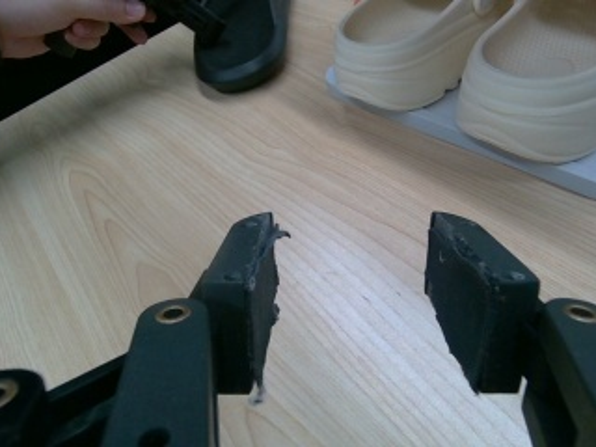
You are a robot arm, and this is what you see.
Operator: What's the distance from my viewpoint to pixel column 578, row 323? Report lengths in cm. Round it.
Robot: Close to 6 centimetres.
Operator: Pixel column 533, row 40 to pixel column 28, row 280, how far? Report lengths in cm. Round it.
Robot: Around 37 centimetres, point to point.
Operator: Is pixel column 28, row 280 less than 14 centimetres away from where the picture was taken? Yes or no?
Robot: no
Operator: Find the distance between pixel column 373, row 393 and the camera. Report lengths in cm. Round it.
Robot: Its depth is about 18 centimetres.
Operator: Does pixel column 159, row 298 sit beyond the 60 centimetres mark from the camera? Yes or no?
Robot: no
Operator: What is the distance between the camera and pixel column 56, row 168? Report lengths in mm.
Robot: The camera is 370 millimetres from pixel column 56, row 168.
